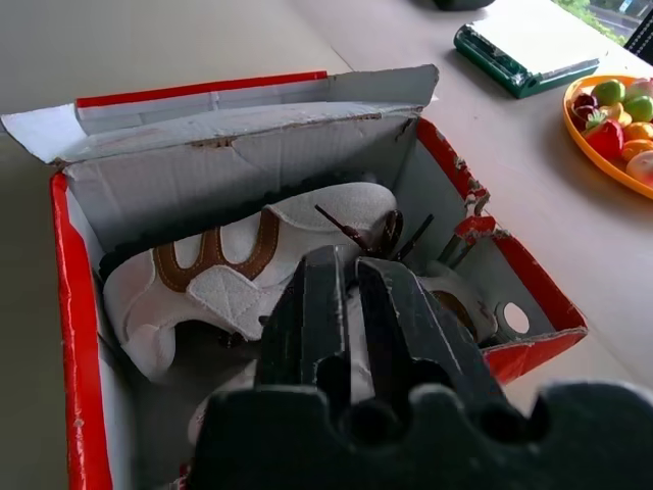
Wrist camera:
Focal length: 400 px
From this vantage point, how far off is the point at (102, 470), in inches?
4.2
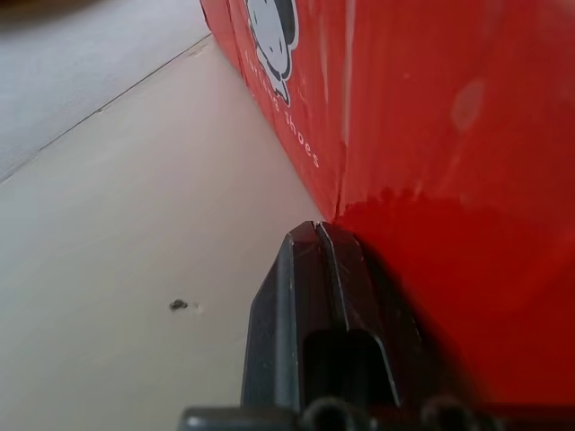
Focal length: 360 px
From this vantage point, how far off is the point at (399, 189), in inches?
2.8
